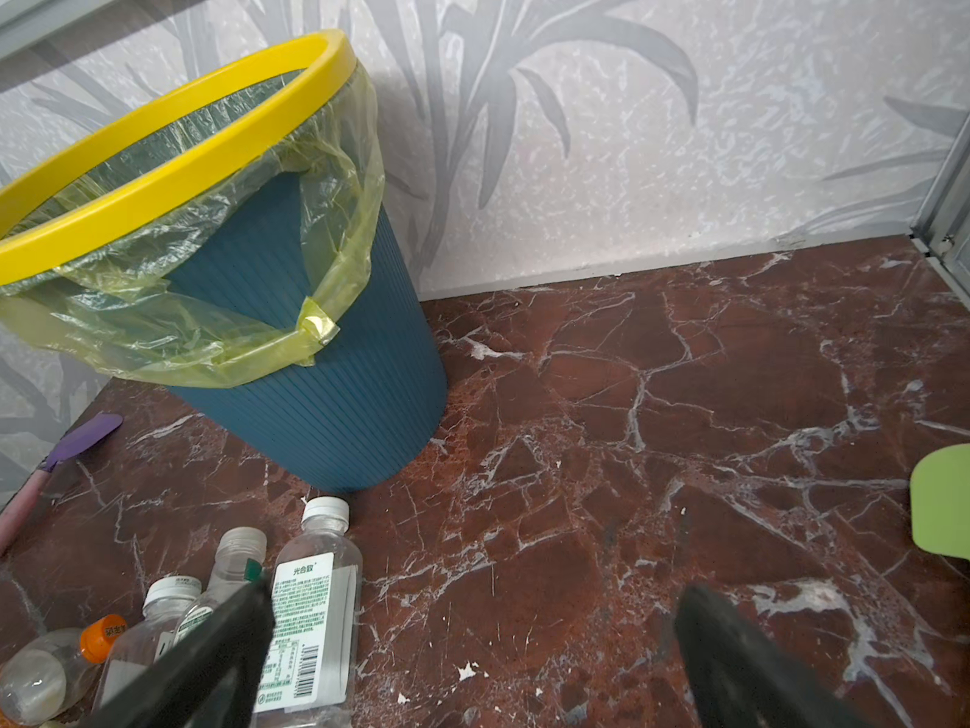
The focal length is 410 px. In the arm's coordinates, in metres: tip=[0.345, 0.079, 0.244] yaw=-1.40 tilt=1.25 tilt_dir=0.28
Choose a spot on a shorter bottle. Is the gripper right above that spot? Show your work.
Shorter bottle: pixel (173, 591)
Where the gripper would land: (578, 719)
Gap right in the picture: about -0.322 m
Gap up in the picture: about 0.087 m
Picture right, in the arm's axes = (cos(yaw), sin(yaw)) = (cos(-1.40), sin(-1.40)) = (0.170, -0.985)
Picture up, in the arm's axes = (-sin(yaw), cos(yaw)) = (0.985, 0.170)
Move = gap right * picture right + gap up * picture up = -0.322 * (0.170, -0.985) + 0.087 * (0.985, 0.170) = (0.031, 0.332) m
Target = tip + move = (0.345, 0.079) + (0.031, 0.332) = (0.376, 0.411) m
Length of the move = sqrt(0.031^2 + 0.332^2) = 0.333 m
Lined up (within 0.02 m)? 0.333 >= 0.02, so no
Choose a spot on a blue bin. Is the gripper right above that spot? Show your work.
Blue bin: pixel (340, 418)
Where the gripper would land: (578, 719)
Gap right in the picture: about -0.148 m
Gap up in the picture: about 0.176 m
Picture right, in the arm's axes = (cos(yaw), sin(yaw)) = (cos(-1.40), sin(-1.40)) = (0.170, -0.985)
Picture up, in the arm's axes = (-sin(yaw), cos(yaw)) = (0.985, 0.170)
Move = gap right * picture right + gap up * picture up = -0.148 * (0.170, -0.985) + 0.176 * (0.985, 0.170) = (0.148, 0.176) m
Target = tip + move = (0.345, 0.079) + (0.148, 0.176) = (0.493, 0.255) m
Length of the move = sqrt(0.148^2 + 0.176^2) = 0.230 m
Lined up (within 0.02 m)? 0.230 >= 0.02, so no
